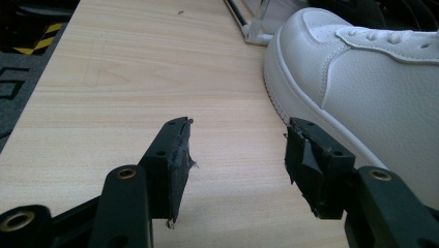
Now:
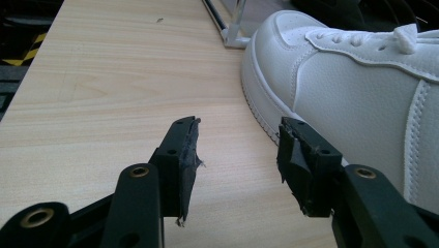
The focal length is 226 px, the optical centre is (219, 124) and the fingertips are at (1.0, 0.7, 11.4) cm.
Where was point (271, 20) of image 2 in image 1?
[298, 16]
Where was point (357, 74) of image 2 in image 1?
[396, 72]
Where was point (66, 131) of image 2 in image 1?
[92, 115]
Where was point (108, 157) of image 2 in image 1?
[133, 143]
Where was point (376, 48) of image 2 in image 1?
[418, 45]
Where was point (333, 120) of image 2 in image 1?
[367, 118]
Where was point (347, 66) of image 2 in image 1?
[384, 64]
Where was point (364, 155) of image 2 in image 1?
[402, 154]
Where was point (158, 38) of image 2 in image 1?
[180, 30]
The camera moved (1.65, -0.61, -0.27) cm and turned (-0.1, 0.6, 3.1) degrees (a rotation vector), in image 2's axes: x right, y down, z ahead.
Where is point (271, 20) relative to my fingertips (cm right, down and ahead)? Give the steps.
Same point in image 1: (298, 16)
Lens distortion: small
With the camera's turn undone = (298, 16) rotated by (0.1, -0.6, -3.1) degrees = (289, 12)
Parallax in x = 289 - 271 = 18 px
Pixels from centre = 289 - 219 = 70 px
Depth = (focal length · move right - pixels from centre · move ahead) / parallax = (226 · 1.65 - 70 · (-0.27)) / 18 = (372.9 - (-18.9)) / 18 = 391.8 / 18 = 21.8 cm
Right of the camera ≈ 5.1 cm
Down from the camera ≈ -10.2 cm
Offset = (right, down, depth) - fingertips = (5.1, -10.2, 21.8) - (1.0, 0.7, 11.4) = (4.1, -10.9, 10.4) cm
Between the fingers? no
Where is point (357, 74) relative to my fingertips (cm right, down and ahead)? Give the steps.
Same point in image 1: (396, 72)
Lens distortion: small
With the camera's turn undone = (396, 72) rotated by (0.1, -0.6, -3.1) degrees = (389, 63)
Parallax in x = 389 - 357 = 32 px
Pixels from centre = 389 - 219 = 170 px
Depth = (focal length · move right - pixels from centre · move ahead) / parallax = (226 · 1.65 - 170 · (-0.27)) / 32 = (372.9 - (-45.9)) / 32 = 418.8 / 32 = 13.1 cm
Right of the camera = (x - centre x) · depth / focal length = (357 - 219) · 13.1 / 226 = 8.0 cm
Down from the camera = (y - centre y) · depth / focal length = (74 - 124) · 13.1 / 226 = -2.9 cm
Offset = (right, down, depth) - fingertips = (8.0, -2.9, 13.1) - (1.0, 0.7, 11.4) = (7.0, -3.6, 1.7) cm
Between the fingers? no
